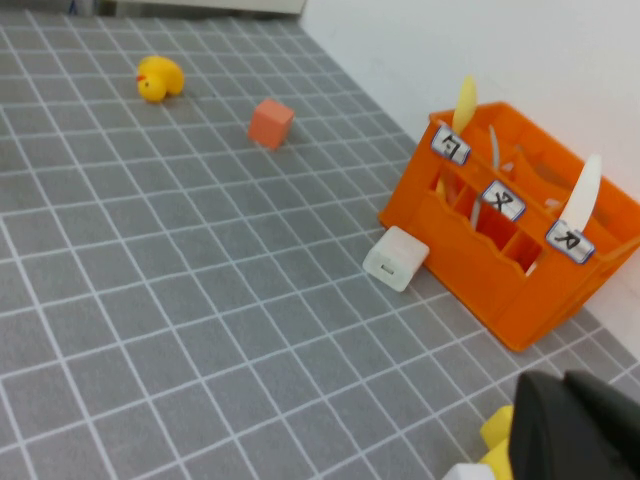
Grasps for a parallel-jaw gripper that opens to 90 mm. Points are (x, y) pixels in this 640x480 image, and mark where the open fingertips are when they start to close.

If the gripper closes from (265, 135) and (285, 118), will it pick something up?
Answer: Yes

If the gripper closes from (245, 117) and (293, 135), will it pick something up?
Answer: Yes

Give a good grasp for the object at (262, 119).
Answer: [[247, 113], [295, 137]]

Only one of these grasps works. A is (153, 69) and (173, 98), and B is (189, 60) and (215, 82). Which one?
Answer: A

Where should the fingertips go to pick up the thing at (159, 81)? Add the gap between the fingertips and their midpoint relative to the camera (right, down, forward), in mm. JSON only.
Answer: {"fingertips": [[128, 80], [190, 85]], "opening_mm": 66, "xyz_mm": [-170, -184, 658]}

